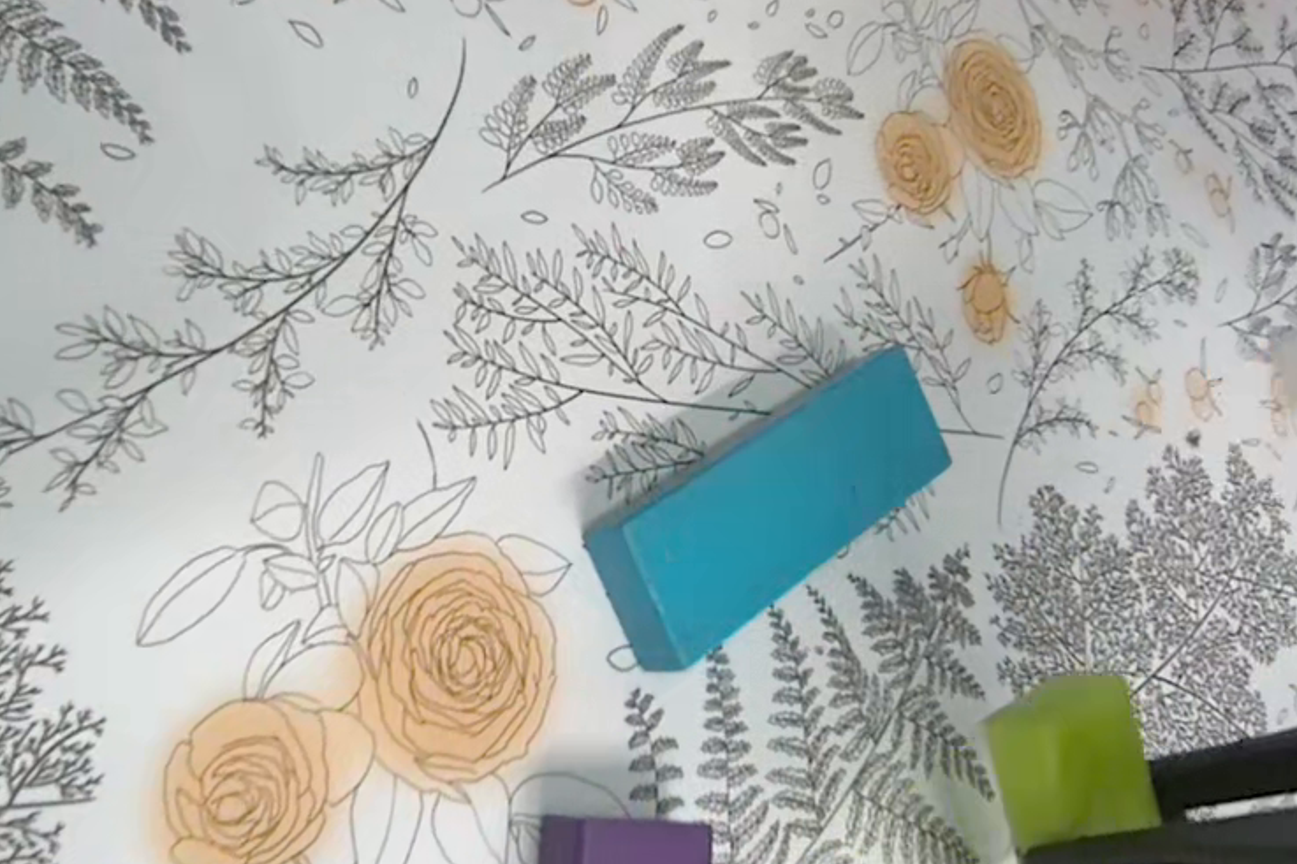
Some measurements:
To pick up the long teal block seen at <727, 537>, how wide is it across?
Around 3.1 cm across.
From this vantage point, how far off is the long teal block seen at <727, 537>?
The long teal block seen at <727, 537> sits about 23.4 cm away.
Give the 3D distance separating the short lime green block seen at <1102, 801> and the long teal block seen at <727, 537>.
They're about 8.9 cm apart.
